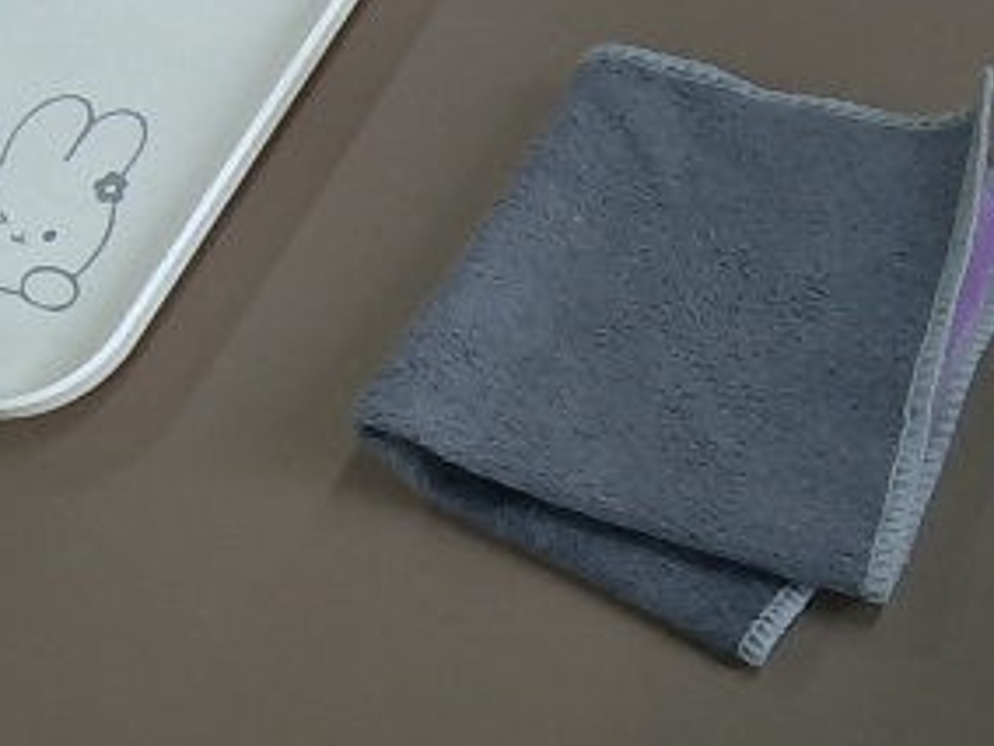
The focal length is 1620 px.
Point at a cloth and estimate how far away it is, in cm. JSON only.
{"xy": [684, 376], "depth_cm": 36.7}
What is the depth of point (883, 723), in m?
0.333
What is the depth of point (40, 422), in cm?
41.3
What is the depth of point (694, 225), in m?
0.383
